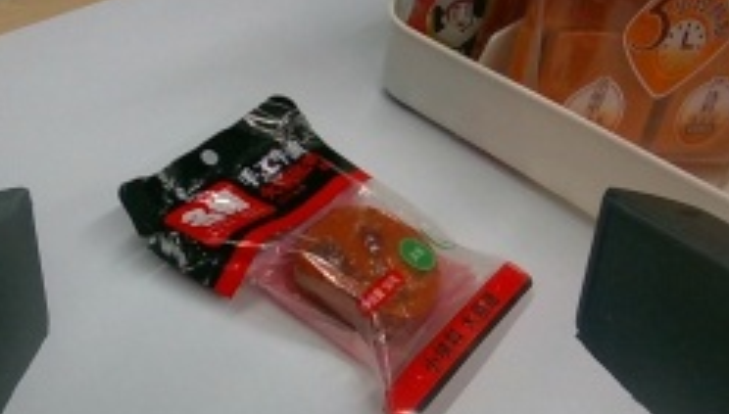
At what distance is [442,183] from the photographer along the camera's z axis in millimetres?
341

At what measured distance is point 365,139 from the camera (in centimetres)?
35.6

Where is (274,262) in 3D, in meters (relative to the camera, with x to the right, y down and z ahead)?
(-0.036, 0.022, 0.252)

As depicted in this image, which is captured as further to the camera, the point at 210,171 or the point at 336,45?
the point at 336,45

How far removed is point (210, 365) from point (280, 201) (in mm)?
86

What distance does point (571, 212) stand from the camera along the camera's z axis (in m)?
0.345

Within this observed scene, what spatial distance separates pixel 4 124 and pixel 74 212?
0.076m

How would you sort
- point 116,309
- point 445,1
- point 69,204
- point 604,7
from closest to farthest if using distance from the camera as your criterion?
point 116,309
point 69,204
point 604,7
point 445,1

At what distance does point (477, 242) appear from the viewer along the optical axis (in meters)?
0.315

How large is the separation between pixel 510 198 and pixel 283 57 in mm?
163

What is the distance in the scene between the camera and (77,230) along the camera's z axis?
265 millimetres

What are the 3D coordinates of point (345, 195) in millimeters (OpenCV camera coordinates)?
(-10, -5, 302)

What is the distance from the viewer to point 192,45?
0.390m

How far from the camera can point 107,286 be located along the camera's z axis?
24.7 centimetres

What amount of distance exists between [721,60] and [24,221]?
0.351 metres

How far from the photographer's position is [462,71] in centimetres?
34.0

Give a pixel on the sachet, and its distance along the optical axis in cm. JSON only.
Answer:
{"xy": [342, 262], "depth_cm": 25.6}
